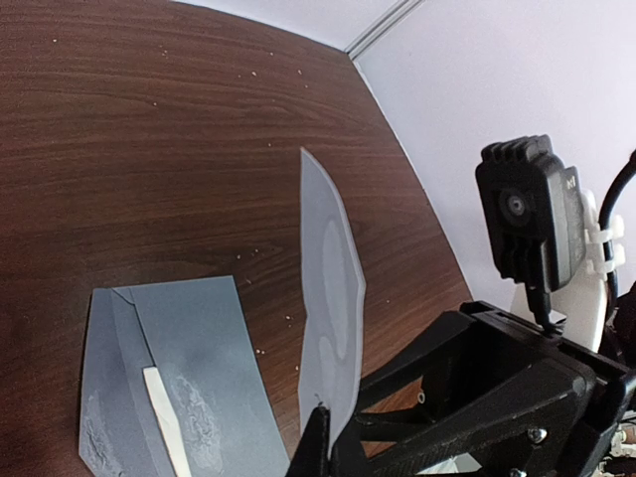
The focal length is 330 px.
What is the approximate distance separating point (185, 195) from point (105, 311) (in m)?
0.133

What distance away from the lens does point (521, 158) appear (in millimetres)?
96

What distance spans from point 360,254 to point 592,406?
1.153 ft

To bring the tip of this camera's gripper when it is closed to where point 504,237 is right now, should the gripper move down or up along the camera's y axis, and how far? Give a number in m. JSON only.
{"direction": "up", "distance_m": 0.057}

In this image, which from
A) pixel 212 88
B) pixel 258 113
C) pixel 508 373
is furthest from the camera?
pixel 258 113

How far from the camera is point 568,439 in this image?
91mm

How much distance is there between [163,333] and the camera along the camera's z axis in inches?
9.14

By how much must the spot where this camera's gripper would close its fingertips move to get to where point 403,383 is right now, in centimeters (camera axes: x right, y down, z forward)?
(3.0, 0.2, 3.4)

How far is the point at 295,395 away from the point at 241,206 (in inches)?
7.62

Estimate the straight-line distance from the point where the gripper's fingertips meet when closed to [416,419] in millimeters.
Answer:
70

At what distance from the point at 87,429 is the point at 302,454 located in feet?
0.581

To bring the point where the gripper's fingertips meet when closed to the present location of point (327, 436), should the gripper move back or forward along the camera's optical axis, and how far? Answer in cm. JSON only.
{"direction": "back", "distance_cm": 1.7}

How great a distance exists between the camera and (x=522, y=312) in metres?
0.142

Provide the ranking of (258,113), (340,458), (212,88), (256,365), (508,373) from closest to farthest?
(340,458)
(508,373)
(256,365)
(212,88)
(258,113)

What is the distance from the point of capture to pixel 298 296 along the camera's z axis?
33.7 centimetres

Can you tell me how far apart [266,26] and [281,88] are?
0.595 ft

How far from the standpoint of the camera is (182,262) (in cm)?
26.9

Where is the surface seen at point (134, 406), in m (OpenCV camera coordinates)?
(-0.139, 0.114, 0.196)

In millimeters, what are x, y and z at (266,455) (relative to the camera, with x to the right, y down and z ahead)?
(-50, 174, 242)

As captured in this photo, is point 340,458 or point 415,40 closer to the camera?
point 340,458

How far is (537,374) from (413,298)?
382mm

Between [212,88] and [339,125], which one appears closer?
[212,88]

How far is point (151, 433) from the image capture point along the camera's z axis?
195 millimetres

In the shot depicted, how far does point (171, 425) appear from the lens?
0.205m

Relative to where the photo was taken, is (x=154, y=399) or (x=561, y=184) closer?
(x=561, y=184)

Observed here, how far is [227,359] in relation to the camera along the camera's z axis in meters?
0.258

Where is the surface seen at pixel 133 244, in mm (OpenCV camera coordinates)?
(-159, -3, 244)
